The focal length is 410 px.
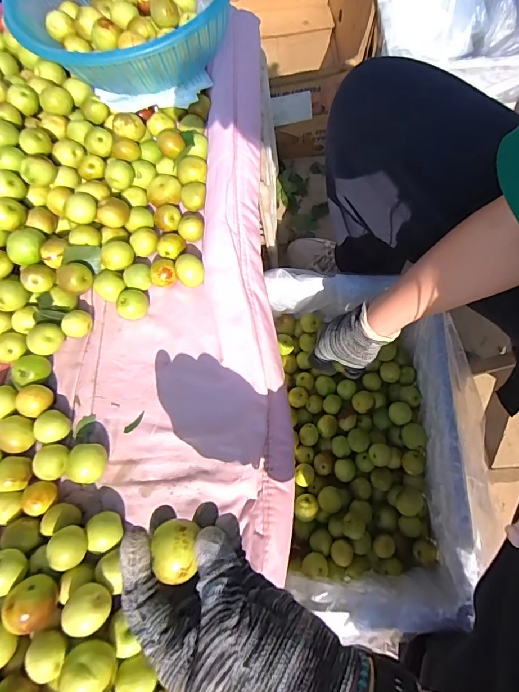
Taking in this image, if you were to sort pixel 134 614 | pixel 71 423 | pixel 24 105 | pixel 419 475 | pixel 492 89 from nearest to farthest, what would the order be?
pixel 134 614 < pixel 71 423 < pixel 24 105 < pixel 419 475 < pixel 492 89

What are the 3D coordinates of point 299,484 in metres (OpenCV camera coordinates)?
(0.062, 0.194, 0.621)

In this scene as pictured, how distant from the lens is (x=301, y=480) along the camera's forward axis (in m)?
0.620

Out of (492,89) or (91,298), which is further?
(492,89)

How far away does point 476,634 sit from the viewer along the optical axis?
34.9 cm

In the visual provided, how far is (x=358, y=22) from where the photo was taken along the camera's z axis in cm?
94.9

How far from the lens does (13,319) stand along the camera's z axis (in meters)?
0.465

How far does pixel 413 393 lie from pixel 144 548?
1.516ft

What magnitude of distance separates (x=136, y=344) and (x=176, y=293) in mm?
69

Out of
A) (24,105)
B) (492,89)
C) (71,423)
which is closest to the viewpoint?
(71,423)

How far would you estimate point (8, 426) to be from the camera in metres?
0.432

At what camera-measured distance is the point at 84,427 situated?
1.469 feet

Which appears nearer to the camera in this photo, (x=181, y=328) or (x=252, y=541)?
(x=252, y=541)

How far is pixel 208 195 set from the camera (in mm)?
470

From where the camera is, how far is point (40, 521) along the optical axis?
0.418 meters

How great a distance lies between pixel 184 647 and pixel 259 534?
0.507ft

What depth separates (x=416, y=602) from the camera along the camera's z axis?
19.08 inches

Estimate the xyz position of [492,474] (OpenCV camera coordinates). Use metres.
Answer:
(0.383, 0.205, 0.672)

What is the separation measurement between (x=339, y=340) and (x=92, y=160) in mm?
361

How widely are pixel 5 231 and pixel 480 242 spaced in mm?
471

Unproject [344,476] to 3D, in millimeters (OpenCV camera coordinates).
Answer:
(126, 185, 618)

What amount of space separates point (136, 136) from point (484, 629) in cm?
60.6

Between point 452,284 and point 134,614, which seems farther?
point 452,284
